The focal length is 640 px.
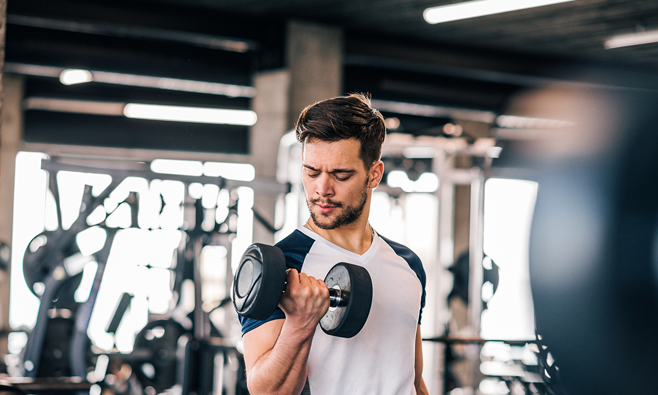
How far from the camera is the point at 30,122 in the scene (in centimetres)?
890

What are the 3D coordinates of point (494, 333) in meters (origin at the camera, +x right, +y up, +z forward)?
(1.29, -1.06, 4.99)

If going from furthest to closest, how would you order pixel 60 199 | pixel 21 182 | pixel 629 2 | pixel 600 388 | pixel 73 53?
pixel 21 182, pixel 73 53, pixel 629 2, pixel 60 199, pixel 600 388

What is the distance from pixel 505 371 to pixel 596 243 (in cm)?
818

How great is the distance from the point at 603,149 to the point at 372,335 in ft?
2.84

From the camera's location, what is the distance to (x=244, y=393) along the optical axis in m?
3.90

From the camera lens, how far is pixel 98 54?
621 centimetres

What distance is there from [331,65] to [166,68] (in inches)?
69.1

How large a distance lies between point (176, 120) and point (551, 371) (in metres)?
9.31

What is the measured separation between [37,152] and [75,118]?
707 mm

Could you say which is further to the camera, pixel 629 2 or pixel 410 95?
pixel 410 95

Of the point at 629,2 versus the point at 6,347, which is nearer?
the point at 629,2

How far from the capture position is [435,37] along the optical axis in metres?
6.39

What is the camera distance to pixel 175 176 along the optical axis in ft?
12.9

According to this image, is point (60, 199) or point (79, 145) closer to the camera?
point (60, 199)

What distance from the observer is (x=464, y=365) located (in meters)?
7.96

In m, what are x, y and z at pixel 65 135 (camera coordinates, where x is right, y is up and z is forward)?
(-3.68, 0.86, 9.03)

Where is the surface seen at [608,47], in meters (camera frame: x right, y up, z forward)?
(2.86, 1.53, 6.56)

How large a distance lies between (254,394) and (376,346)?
0.25 m

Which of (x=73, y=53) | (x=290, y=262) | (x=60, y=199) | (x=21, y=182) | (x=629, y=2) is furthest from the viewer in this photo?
(x=21, y=182)

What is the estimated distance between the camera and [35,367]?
3667 mm

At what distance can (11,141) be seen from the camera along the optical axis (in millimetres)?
8647

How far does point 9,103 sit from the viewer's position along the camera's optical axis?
335 inches
